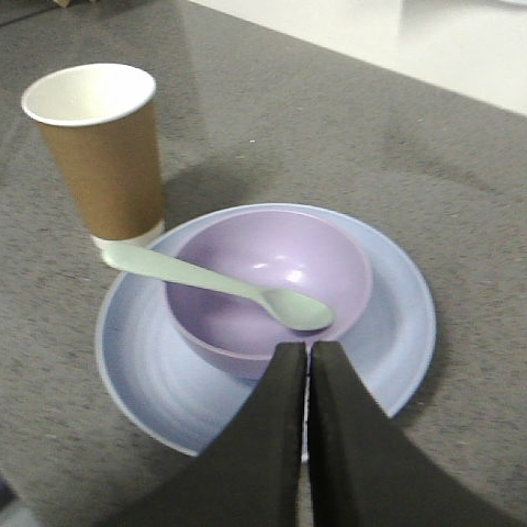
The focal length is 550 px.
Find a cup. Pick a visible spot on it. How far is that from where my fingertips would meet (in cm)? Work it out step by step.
Where the fingertips would meet: pixel (311, 387), depth: about 12.0 cm
Cup: pixel (97, 167), depth: about 39.3 cm
Forward = object depth - fingertip depth = 39.3 - 12.0 = 27.3 cm
Right of the fingertips: about -15.3 cm
Down from the fingertips: about -9.0 cm
Straight-line distance = sqrt(forward^2 + right^2 + down^2) = sqrt(27.3^2 + (-15.3)^2 + (-9.0)^2) = 32.6 cm
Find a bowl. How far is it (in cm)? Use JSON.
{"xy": [272, 247], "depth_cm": 42.1}
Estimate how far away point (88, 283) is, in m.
0.44
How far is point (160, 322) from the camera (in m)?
0.39
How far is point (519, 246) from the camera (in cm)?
47.1
